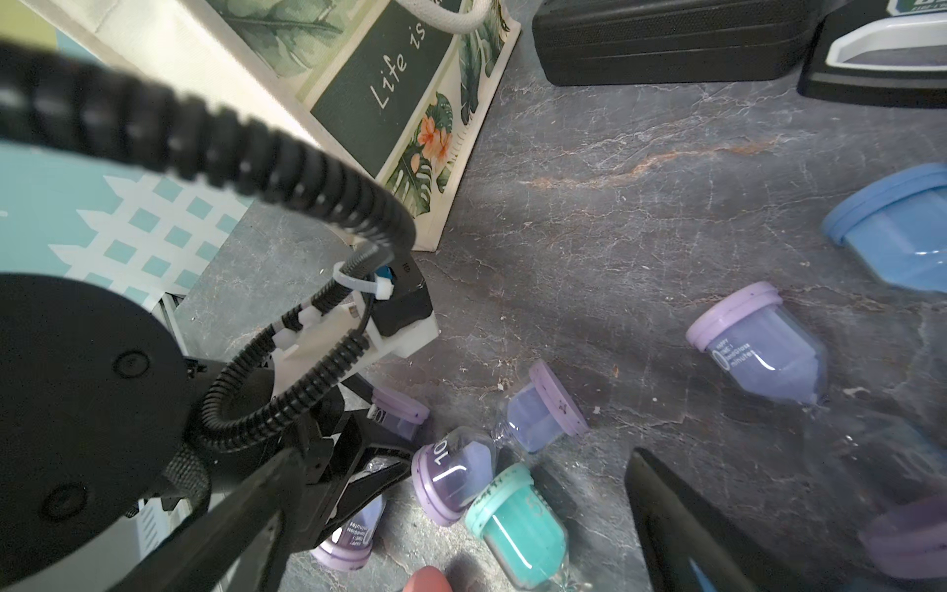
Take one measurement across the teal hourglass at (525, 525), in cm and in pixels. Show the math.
True size ≈ 3.6 cm
Edges: (492, 553), (549, 506)
Size in the image = √((549 - 492)² + (553 - 506)²) = 74 px
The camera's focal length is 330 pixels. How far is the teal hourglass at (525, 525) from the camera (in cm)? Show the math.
Distance = focal length · true size / size in the image = 330 · 3.6 / 74 = 16.1 cm
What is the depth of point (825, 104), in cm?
20.7
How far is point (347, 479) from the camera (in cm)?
16.0
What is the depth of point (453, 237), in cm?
31.5
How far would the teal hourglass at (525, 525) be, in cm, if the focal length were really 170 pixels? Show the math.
Distance = focal length · true size / size in the image = 170 · 3.6 / 74 = 8.3 cm
